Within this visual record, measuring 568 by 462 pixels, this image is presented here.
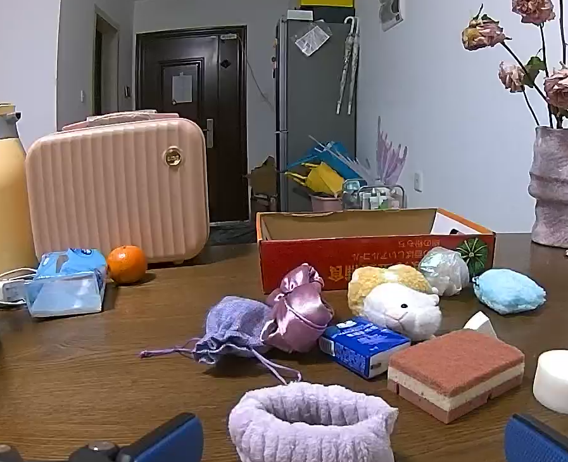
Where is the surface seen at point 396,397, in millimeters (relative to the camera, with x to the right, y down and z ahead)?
(87, 131, 349)

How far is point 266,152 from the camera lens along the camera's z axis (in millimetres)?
5048

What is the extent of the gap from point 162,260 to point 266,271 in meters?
0.234

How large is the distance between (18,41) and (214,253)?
8.604 feet

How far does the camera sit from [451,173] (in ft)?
5.967

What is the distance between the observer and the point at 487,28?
25.16 inches

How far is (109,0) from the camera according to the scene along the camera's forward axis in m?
3.599

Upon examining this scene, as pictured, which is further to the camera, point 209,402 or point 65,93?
point 65,93

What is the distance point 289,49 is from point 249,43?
71.05 inches

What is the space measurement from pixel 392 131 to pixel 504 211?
1217mm

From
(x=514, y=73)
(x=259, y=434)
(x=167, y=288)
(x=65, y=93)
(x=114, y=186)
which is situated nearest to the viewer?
(x=259, y=434)

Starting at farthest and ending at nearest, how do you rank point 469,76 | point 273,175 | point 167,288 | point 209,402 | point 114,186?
point 273,175
point 469,76
point 114,186
point 167,288
point 209,402

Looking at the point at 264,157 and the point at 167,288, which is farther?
the point at 264,157

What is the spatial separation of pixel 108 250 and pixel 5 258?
20.3 centimetres

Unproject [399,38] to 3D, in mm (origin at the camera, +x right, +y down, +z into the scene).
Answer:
(576, -1049, 2346)

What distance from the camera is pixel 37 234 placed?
709 mm

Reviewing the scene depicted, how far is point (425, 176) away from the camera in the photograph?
208.2 cm

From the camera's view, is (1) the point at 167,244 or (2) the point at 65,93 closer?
(1) the point at 167,244

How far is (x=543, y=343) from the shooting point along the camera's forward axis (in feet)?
1.385

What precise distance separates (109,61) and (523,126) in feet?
12.528

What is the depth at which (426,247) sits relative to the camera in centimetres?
60.6

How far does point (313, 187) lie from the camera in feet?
9.863

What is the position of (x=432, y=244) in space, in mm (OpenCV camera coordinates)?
(195, 15, 605)
